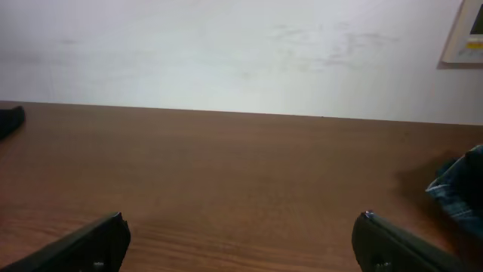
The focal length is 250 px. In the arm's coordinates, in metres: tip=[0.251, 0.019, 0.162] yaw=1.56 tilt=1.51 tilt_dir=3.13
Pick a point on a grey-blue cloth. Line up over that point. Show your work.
Grey-blue cloth: pixel (441, 191)
Spot straight below the gripper: below the picture
Error right in the picture ≈ 0.253 m
Error up in the picture ≈ 0.171 m
Picture right, in the arm's axes = (cos(yaw), sin(yaw)) = (cos(1.56), sin(1.56)) = (0.011, 1.000)
Picture up, in the arm's axes = (-sin(yaw), cos(yaw)) = (-1.000, 0.011)
Move = error right · picture right + error up · picture up = 0.253 · (0.011, 1.000) + 0.171 · (-1.000, 0.011) = (-0.168, 0.255) m
Target = tip + move = (0.251, 0.019) + (-0.168, 0.255) = (0.083, 0.274) m
Length of the move = √((-0.168)² + 0.255²) = 0.305 m
Already lined up (within 0.02 m)? 0.305 ≥ 0.02, so no
